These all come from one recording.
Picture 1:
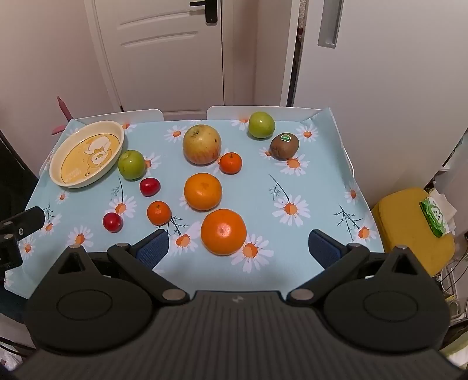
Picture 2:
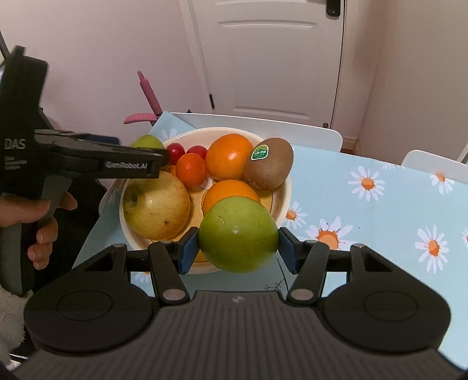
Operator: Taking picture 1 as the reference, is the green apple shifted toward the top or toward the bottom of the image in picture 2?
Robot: Toward the bottom
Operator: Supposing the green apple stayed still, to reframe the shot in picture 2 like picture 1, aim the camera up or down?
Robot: Down
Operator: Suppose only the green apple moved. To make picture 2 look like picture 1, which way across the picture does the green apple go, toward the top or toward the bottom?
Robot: Toward the top
